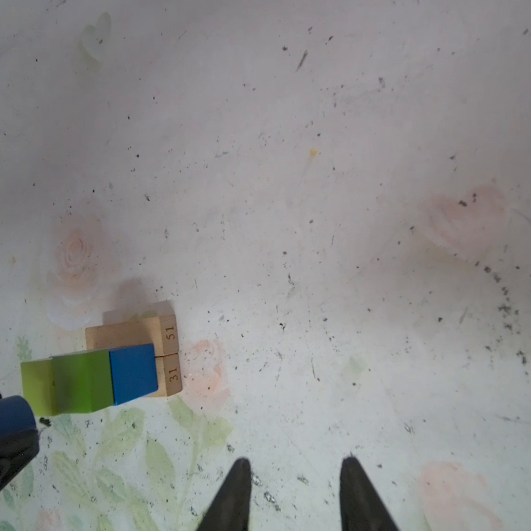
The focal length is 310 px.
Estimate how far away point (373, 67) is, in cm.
16.5
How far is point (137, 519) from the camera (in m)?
0.238
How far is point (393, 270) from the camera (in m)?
0.163
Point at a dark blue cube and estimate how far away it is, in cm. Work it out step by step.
Pixel: (132, 371)
Edge pixels: (111, 376), (156, 372)
Size in pixels = √((156 - 111)² + (376 - 372)²) = 45 px
Actual size ≈ 2.7 cm
Distance = focal length · actual size / size in pixels = 310 · 2.7 / 45 = 18.6 cm
